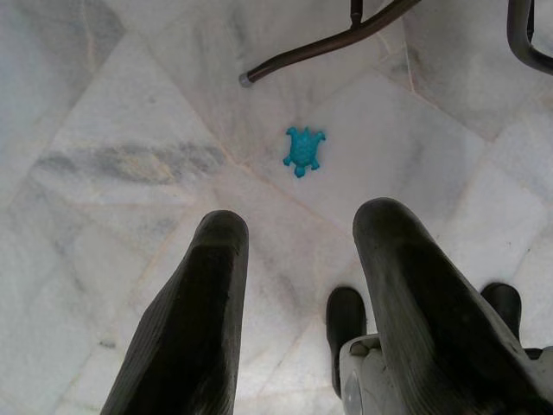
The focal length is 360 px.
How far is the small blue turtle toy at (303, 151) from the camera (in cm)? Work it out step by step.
True span ≈ 9.2 cm
Opposite edges: (301, 177), (306, 127)
Span in pixels = √((306 - 301)² + (177 - 127)²) = 50 px
Depth = focal length · true span / span in pixels = 360 · 9.2 / 50 = 66.2 cm
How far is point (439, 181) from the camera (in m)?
0.643
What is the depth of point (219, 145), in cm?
67.3
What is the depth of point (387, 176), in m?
0.647
